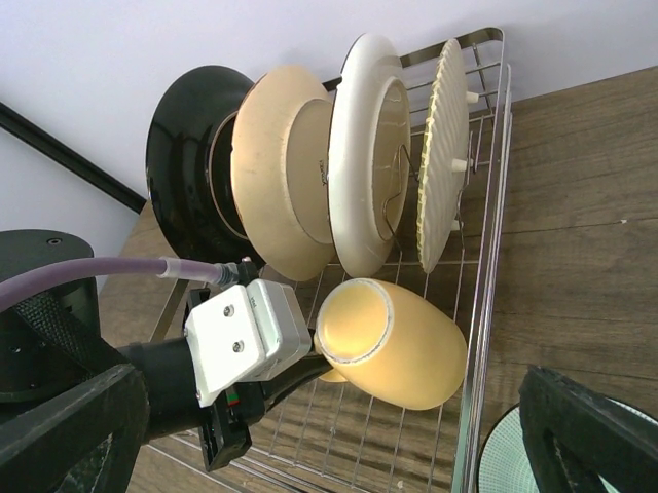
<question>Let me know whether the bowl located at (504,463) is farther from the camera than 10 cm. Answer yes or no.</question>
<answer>yes</answer>
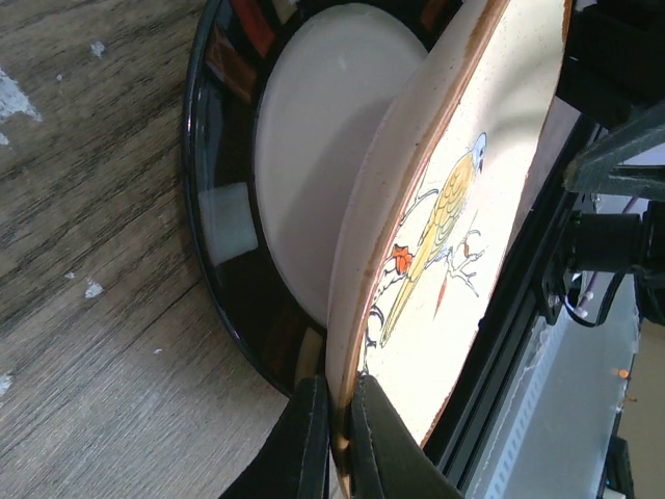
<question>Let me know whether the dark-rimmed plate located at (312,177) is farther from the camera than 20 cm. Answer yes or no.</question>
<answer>no</answer>
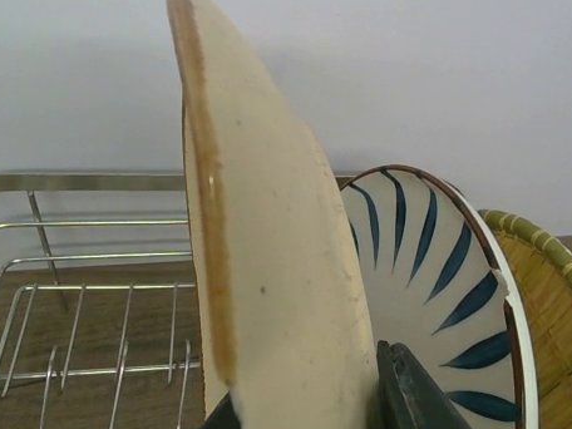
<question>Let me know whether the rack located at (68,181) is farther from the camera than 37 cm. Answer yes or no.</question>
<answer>no</answer>
